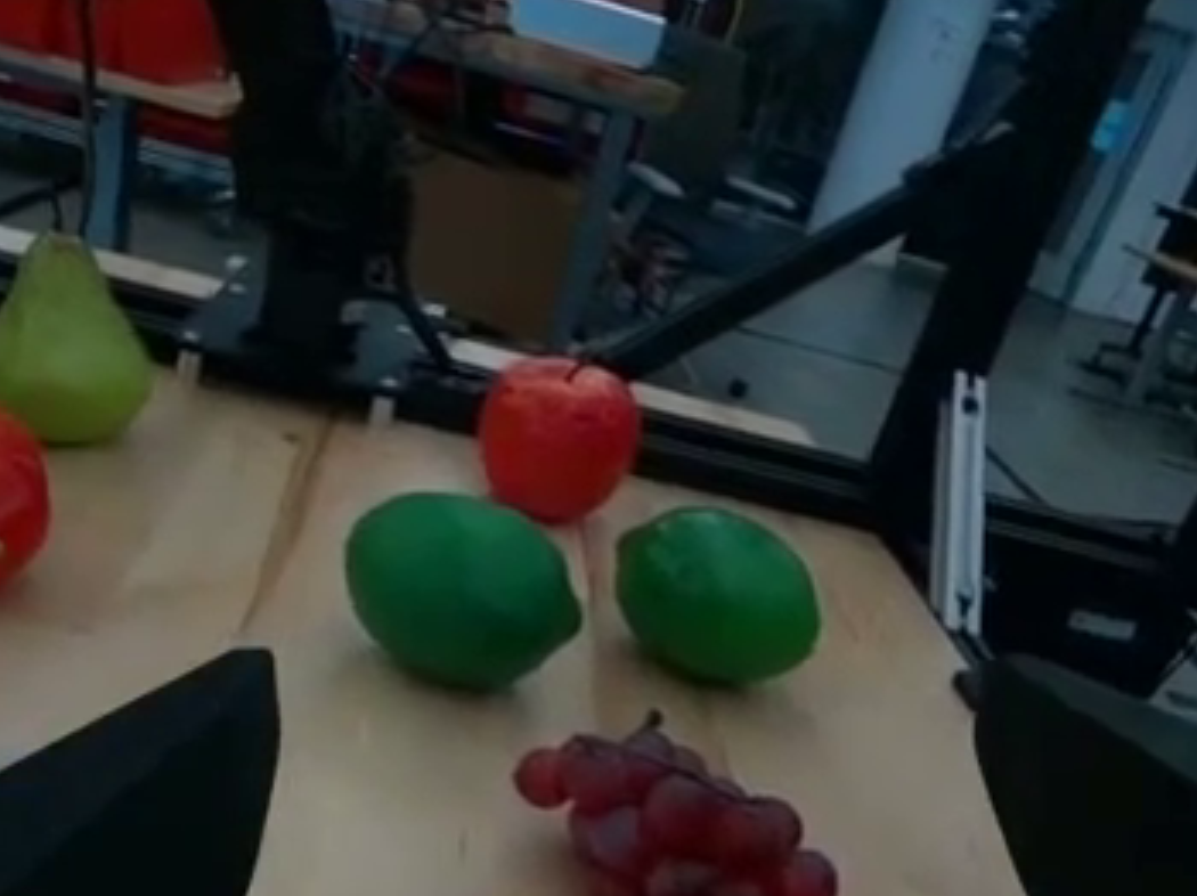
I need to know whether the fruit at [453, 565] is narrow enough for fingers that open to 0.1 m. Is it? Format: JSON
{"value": true}

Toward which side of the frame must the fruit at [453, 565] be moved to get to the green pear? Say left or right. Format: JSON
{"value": "left"}

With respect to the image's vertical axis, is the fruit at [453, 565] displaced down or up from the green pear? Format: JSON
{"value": "down"}

